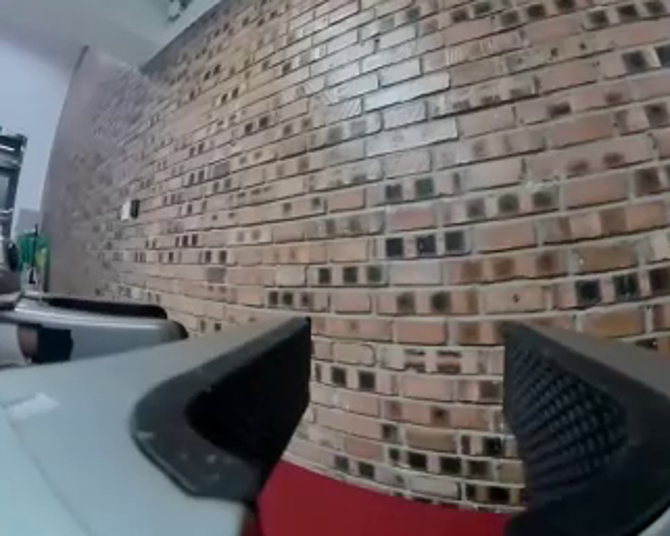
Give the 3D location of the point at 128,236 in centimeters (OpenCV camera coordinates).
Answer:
(-110.8, -11.4, 161.1)

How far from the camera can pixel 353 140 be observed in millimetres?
740

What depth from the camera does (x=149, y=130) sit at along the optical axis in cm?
155.9

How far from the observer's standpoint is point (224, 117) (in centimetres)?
109.2

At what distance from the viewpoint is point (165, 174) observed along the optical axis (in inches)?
53.64

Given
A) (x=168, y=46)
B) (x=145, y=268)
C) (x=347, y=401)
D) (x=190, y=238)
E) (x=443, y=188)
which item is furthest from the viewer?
(x=168, y=46)

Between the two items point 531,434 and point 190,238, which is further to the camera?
point 190,238

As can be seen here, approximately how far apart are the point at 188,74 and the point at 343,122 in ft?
3.632

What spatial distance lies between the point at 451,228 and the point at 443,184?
0.309 feet

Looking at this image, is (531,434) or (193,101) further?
(193,101)

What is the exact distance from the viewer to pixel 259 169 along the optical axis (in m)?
0.951

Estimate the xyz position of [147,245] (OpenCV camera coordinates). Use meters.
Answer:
(-0.885, -0.070, 1.444)

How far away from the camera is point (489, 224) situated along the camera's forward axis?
55.4 cm

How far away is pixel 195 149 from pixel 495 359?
1265mm

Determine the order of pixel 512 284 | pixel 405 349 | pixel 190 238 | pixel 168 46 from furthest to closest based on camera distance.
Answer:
1. pixel 168 46
2. pixel 190 238
3. pixel 405 349
4. pixel 512 284

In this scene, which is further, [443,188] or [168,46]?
[168,46]

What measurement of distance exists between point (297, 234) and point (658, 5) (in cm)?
103.1

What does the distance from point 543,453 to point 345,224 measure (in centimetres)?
70.3

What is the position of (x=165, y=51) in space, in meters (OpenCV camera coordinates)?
(-1.128, -1.255, 1.595)

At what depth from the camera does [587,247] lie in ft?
1.473

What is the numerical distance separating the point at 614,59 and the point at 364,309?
2.495ft

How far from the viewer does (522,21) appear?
0.461 m

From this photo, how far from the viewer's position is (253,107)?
0.988 metres
